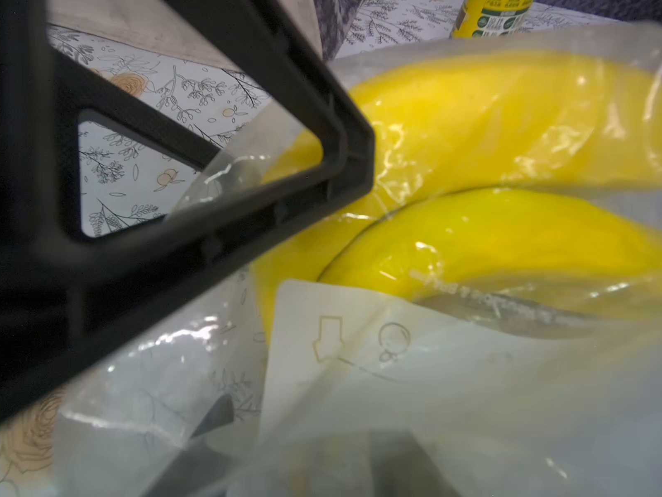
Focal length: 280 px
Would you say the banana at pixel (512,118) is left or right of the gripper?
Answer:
right
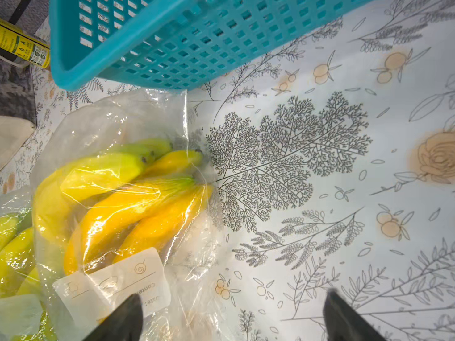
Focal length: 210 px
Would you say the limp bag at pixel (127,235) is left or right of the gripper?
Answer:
left
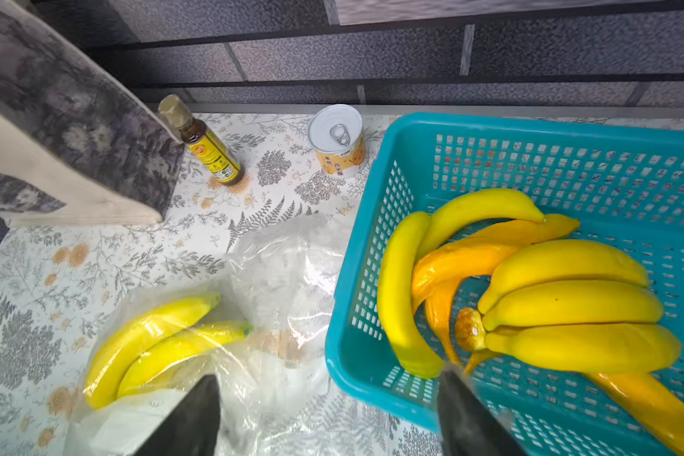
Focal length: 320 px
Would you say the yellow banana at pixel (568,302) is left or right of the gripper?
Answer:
right
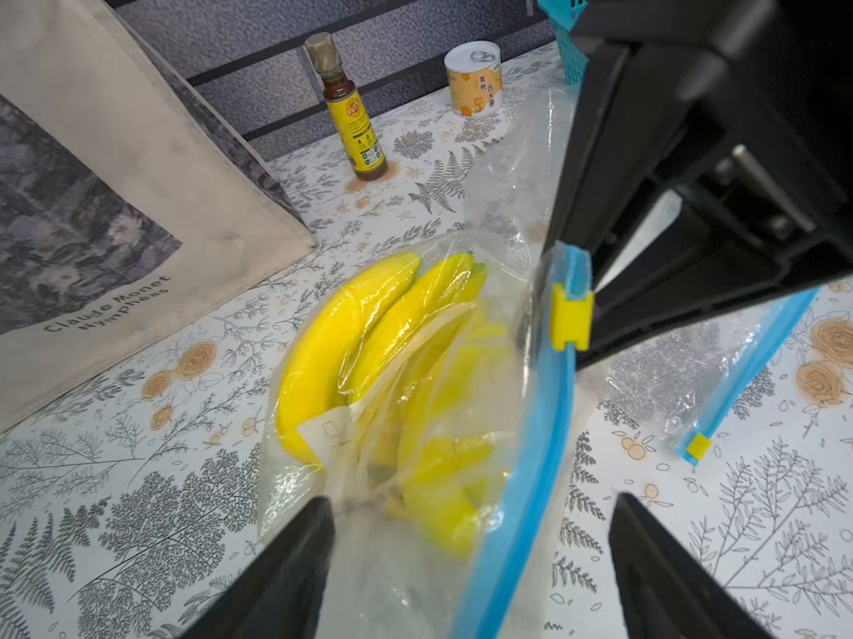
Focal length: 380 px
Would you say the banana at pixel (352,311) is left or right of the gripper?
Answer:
left
